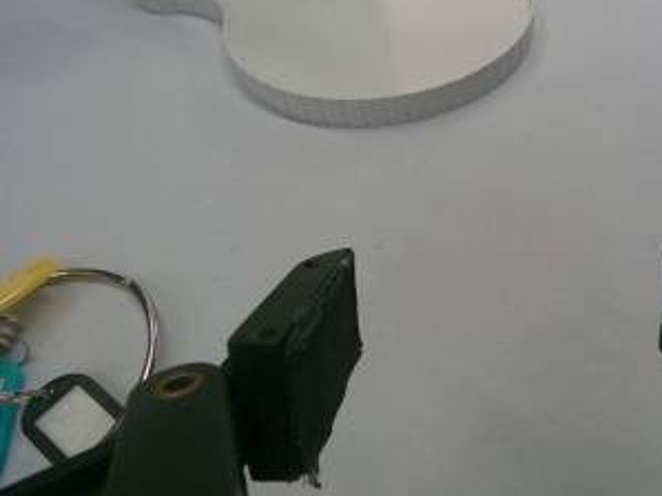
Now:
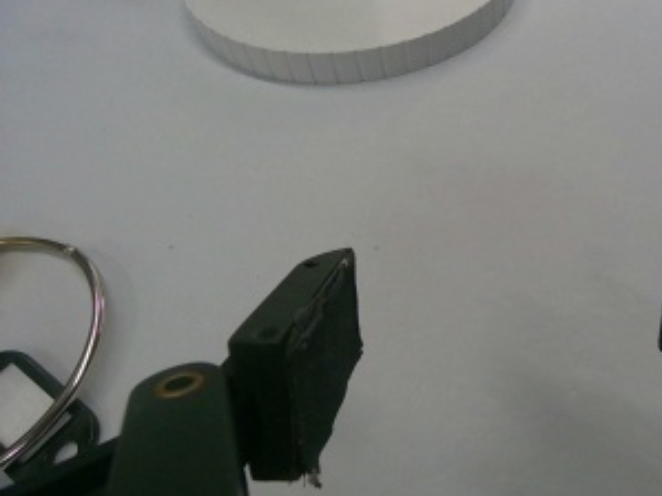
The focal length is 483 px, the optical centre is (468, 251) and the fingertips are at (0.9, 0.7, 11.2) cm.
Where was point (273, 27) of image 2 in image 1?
[308, 75]
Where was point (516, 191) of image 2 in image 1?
[531, 225]
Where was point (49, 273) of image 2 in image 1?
[108, 302]
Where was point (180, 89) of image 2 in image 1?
[223, 131]
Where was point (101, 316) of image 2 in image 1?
[156, 342]
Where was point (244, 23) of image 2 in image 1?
[282, 71]
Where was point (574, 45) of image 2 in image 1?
[586, 91]
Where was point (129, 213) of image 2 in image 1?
[179, 247]
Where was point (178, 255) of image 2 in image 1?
[222, 286]
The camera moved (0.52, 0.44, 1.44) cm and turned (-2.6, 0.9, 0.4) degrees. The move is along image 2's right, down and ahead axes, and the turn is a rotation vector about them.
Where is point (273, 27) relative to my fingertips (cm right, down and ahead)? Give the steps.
Match in image 1: (308, 75)
Lens distortion: small
Corrected for the turn = (308, 75) rotated by (2.6, -0.9, -0.4) degrees = (295, 50)
Disparity in y = 50 - 27 = 23 px
Pixels from centre = 50 - 251 = -201 px
Depth = (focal length * move down - pixels from centre * move ahead) / disparity = (483 * 0.44 - (-201) * 1.44) / 23 = (212.52 - (-289.44)) / 23 = 501.96 / 23 = 21.8 cm
Right of the camera = (x - centre x) * depth / focal length = (273 - 468) * 21.8 / 483 = -8.8 cm
Down from the camera = (y - centre y) * depth / focal length = (27 - 251) * 21.8 / 483 = -10.1 cm
Offset = (right, down, depth) - fingertips = (-8.8, -10.1, 21.8) - (0.9, 0.7, 11.2) = (-9.7, -10.8, 10.6) cm
If I closed now, would that point be between the fingertips? no
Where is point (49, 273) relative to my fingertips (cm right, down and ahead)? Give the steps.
Match in image 1: (108, 302)
Lens distortion: small
Corrected for the turn = (108, 302) rotated by (2.6, -0.9, -0.4) degrees = (98, 283)
Disparity in x = 98 - 49 = 49 px
Pixels from centre = 98 - 468 = -370 px
Depth = (focal length * move right - pixels from centre * move ahead) / disparity = (483 * 0.52 - (-370) * 1.44) / 49 = (251.16 - (-532.8)) / 49 = 783.96 / 49 = 16.0 cm
Right of the camera = (x - centre x) * depth / focal length = (49 - 468) * 16.0 / 483 = -13.9 cm
Down from the camera = (y - centre y) * depth / focal length = (273 - 251) * 16.0 / 483 = 0.7 cm
Offset = (right, down, depth) - fingertips = (-13.9, 0.7, 16.0) - (0.9, 0.7, 11.2) = (-14.8, 0.0, 4.8) cm
If I closed now, would that point be between the fingertips? no
